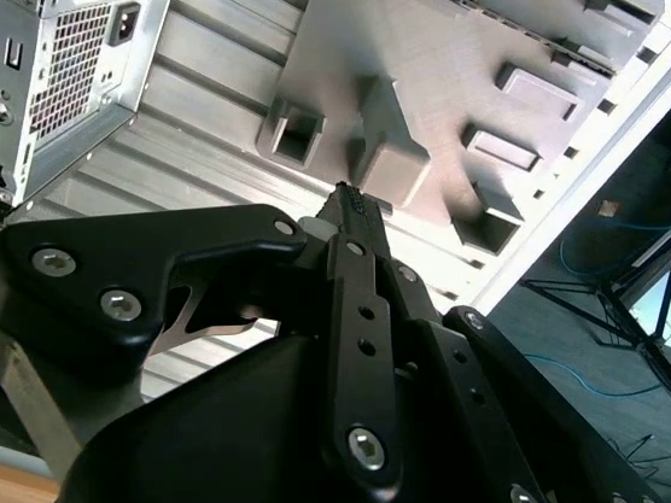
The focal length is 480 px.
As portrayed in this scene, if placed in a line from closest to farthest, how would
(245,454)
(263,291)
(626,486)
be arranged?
(245,454) < (626,486) < (263,291)

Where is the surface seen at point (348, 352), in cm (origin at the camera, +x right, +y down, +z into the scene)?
(0.2, 1.7, 8.2)

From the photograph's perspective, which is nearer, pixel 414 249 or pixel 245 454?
pixel 245 454

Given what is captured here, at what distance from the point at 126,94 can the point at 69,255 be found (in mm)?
305

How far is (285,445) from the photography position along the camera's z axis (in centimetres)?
6.8

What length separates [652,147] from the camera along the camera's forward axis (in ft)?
4.004

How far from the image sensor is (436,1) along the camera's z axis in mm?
293

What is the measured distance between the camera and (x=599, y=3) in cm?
30.3

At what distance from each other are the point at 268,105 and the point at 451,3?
144mm

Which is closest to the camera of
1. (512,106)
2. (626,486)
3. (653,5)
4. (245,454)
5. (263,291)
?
(245,454)

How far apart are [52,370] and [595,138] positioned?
15.62 inches

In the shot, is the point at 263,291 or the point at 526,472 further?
the point at 263,291

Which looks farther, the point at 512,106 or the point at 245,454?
the point at 512,106

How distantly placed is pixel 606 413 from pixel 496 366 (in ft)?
6.612

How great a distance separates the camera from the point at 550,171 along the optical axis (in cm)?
37.8

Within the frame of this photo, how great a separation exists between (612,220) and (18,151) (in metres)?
1.456

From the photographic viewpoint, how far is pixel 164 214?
0.099 m

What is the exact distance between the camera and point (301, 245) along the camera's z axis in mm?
120

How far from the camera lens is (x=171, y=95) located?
0.351 meters

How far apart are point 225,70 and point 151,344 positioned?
309mm

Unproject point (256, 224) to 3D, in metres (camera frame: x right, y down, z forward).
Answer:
(-0.019, -0.006, 0.113)

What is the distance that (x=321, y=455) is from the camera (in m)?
0.063

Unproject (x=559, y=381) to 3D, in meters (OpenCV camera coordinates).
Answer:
(0.780, 0.455, 1.697)
